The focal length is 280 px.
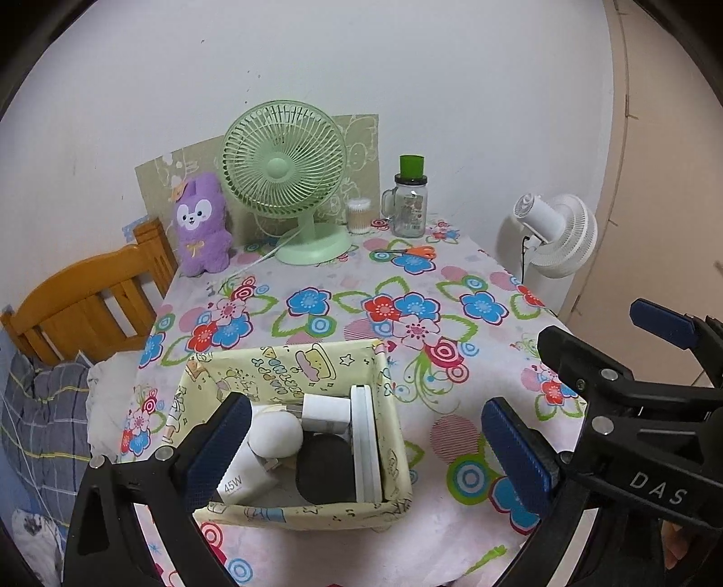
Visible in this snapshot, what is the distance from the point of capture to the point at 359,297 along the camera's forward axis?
1.502 feet

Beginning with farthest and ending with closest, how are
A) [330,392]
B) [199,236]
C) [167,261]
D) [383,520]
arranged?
[167,261], [199,236], [330,392], [383,520]

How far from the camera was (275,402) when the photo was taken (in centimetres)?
28.8

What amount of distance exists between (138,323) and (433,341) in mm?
802

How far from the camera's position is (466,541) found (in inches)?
7.19

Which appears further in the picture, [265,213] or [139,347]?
[139,347]

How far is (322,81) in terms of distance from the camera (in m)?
0.445

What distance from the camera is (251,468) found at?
0.692 ft

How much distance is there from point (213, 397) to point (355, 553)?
212mm

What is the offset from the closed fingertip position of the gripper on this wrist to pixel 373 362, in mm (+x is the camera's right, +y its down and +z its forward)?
(9, 9, 127)

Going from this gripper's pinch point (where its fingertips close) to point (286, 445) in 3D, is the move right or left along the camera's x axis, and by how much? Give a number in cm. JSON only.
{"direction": "left", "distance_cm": 7.1}

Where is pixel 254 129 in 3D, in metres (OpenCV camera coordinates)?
(-0.169, -0.288, 0.334)

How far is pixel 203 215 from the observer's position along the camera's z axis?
19.15 inches

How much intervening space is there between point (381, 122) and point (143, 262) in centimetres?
67.9

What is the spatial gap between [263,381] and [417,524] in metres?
0.208

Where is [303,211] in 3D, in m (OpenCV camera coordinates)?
(-0.110, -0.187, 0.469)

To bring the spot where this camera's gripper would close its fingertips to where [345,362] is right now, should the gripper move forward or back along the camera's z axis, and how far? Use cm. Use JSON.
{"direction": "forward", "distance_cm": 12.9}

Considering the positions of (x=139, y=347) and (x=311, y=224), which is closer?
(x=311, y=224)

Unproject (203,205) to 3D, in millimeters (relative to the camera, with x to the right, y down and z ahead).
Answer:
(-341, -234, 484)

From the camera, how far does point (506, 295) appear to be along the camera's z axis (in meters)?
0.447

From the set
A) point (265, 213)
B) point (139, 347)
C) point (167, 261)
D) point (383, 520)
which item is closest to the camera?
point (383, 520)

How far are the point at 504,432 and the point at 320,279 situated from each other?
448mm

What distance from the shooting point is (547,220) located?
0.646 meters

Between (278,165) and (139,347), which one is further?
(139,347)

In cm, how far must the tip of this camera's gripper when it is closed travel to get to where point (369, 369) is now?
13.7

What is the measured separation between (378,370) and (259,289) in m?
0.346

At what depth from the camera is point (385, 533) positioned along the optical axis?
19.8 cm
